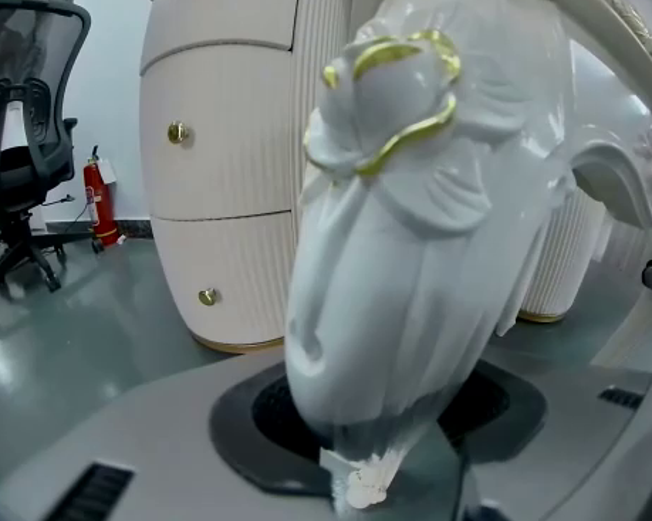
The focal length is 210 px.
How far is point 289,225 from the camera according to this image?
1.020 feet

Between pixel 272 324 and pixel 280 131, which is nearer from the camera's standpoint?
pixel 280 131

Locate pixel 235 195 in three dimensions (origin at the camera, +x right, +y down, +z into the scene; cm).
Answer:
(-11.9, -8.1, 26.8)

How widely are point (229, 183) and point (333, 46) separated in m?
0.21

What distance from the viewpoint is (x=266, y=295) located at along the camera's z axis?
35.1cm

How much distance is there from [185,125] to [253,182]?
0.359 ft

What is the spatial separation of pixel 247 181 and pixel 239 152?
36 mm

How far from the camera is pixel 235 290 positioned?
0.33m

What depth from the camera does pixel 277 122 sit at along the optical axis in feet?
0.75

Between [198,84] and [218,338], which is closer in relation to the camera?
[198,84]

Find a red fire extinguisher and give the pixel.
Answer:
[101,195]

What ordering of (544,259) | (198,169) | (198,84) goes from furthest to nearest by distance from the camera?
(544,259) → (198,169) → (198,84)

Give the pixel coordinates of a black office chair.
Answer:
(10, 115)

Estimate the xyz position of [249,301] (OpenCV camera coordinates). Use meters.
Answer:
(-0.123, 0.067, 0.348)

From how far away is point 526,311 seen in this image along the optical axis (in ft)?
1.18

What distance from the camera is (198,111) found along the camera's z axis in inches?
8.08

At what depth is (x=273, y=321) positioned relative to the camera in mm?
377

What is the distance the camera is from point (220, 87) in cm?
19.3

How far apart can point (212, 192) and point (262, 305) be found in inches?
7.45
